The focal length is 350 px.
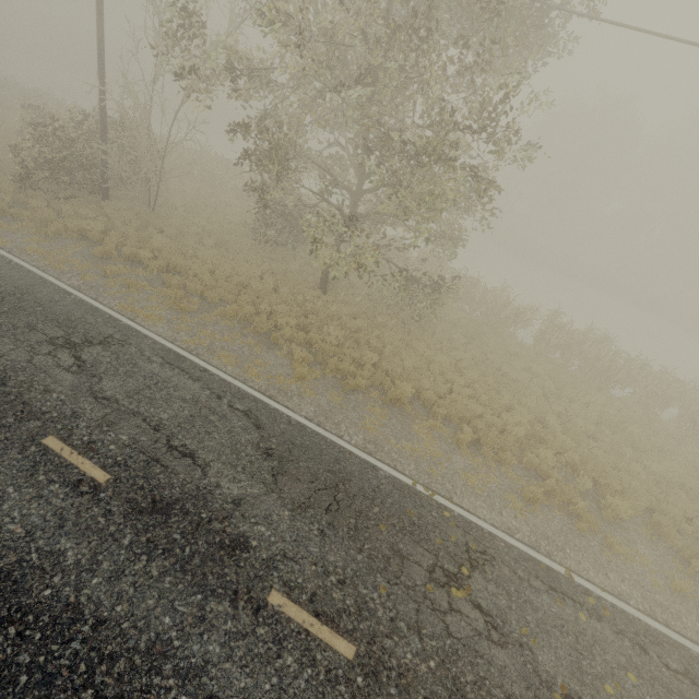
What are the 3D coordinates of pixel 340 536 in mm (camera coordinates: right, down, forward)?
(-175, 3530, 6586)

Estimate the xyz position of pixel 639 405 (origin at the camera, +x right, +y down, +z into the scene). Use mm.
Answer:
(12581, 2440, 15164)

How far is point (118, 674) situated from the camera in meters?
4.36

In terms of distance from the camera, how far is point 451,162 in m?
8.14

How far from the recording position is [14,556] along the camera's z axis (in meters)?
4.98

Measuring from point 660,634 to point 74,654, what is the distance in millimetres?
10164

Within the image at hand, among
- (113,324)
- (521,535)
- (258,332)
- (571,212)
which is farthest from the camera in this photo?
(571,212)

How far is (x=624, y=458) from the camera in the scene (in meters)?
11.7

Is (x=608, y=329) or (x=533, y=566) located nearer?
(x=533, y=566)

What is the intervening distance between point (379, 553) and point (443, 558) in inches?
53.6

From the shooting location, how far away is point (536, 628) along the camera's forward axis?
20.6ft

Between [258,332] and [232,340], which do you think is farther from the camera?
[258,332]

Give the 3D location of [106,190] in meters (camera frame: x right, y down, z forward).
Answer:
(-11.26, -7.36, 16.19)

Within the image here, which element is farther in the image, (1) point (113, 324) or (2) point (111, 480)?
(1) point (113, 324)

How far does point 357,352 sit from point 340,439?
384 cm

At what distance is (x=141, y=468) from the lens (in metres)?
6.54

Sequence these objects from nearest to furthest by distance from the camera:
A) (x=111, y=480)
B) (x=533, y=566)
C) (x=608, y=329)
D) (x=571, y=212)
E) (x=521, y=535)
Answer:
(x=111, y=480), (x=533, y=566), (x=521, y=535), (x=608, y=329), (x=571, y=212)

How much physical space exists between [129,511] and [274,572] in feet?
8.68

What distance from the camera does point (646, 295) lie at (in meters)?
33.7
